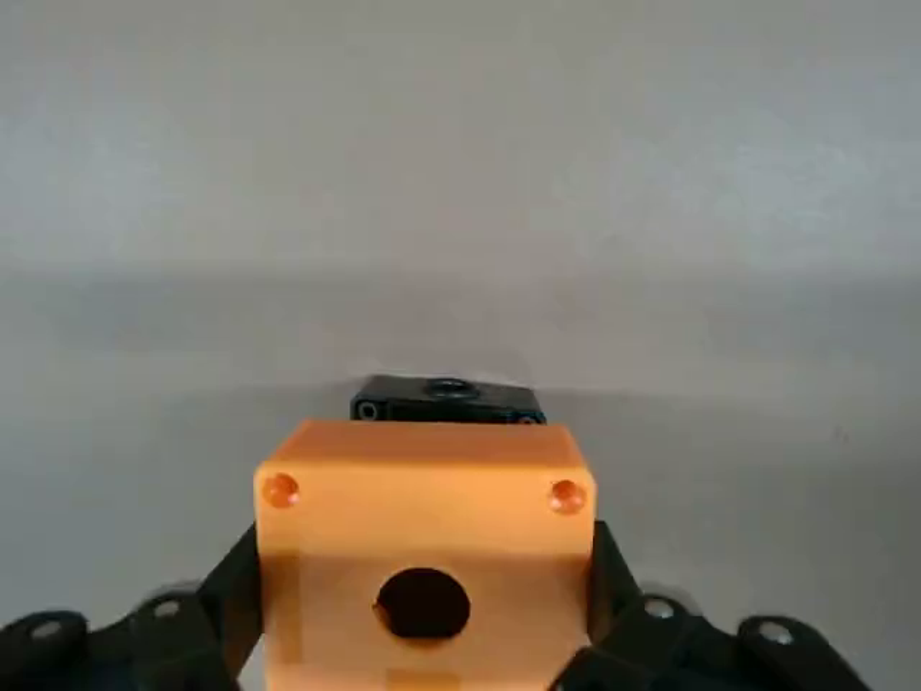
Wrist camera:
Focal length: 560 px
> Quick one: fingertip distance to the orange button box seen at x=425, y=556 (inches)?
roughly 1.2 in
